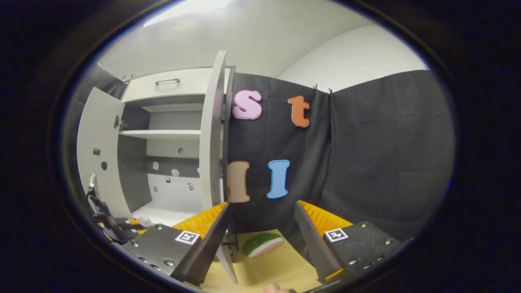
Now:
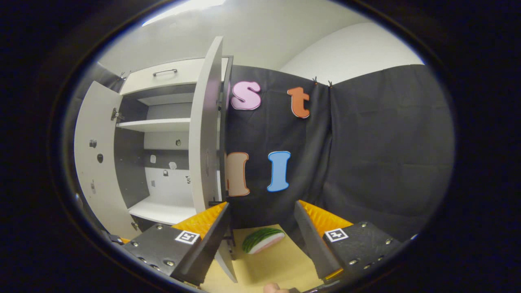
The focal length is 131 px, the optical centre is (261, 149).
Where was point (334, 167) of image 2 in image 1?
[332, 175]
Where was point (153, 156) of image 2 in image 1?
[155, 163]
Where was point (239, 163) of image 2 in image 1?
[240, 171]
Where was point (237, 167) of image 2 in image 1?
[238, 176]
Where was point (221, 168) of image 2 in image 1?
[223, 176]
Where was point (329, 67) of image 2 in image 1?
[330, 74]
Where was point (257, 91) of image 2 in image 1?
[258, 100]
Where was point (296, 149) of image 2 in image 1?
[296, 158]
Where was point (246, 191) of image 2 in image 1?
[247, 198]
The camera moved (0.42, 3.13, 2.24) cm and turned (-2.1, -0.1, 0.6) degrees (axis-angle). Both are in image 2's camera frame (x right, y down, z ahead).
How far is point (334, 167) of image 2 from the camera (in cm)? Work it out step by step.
Same point in image 1: (332, 175)
Lens distortion: too large to triangulate
Estimated depth ≈ 80.5 cm
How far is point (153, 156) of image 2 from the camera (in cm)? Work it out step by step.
Same point in image 1: (155, 163)
Lens distortion: too large to triangulate
Estimated depth ≈ 55.0 cm
